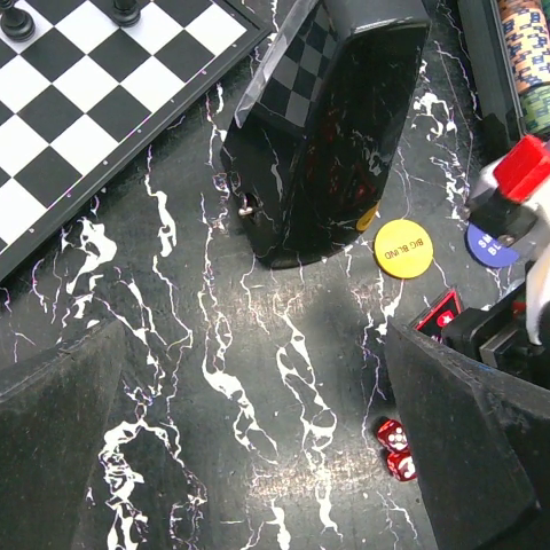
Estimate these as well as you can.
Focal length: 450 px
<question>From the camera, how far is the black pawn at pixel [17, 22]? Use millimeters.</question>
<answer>Roughly 329 mm</answer>
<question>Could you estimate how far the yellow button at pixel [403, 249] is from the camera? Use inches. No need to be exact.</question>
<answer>Roughly 14 in</answer>
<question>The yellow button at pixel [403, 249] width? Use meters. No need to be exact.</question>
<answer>Roughly 0.05 m</answer>
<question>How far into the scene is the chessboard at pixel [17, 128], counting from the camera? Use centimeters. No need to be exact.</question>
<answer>Roughly 33 cm</answer>
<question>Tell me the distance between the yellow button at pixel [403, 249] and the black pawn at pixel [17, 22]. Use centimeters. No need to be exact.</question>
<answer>Roughly 34 cm</answer>
